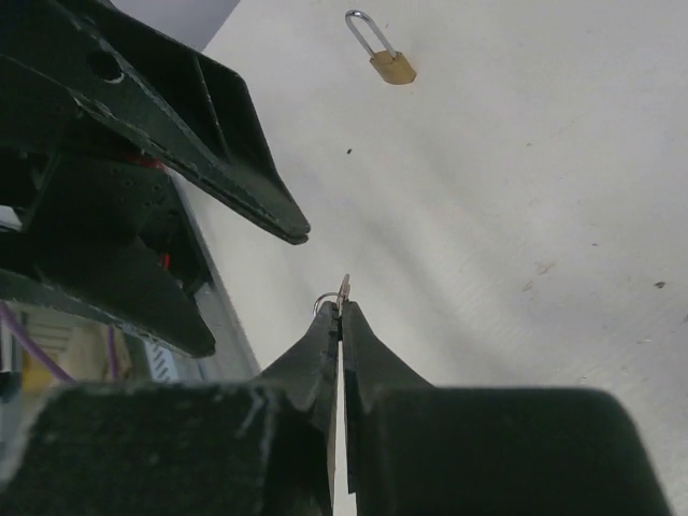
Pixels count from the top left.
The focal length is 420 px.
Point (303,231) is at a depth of 15.4 cm.
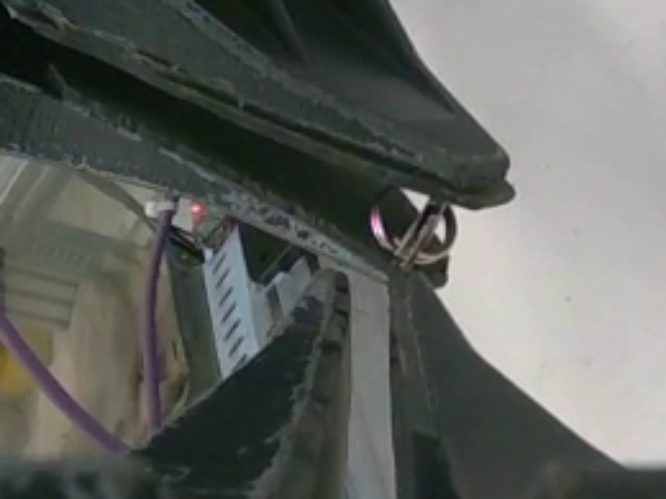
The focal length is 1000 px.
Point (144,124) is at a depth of 16.6 cm.
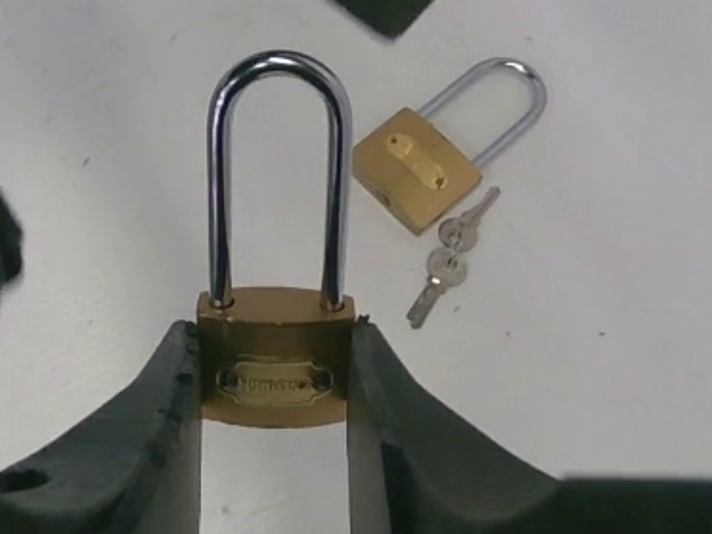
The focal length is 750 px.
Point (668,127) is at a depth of 41.6 cm.
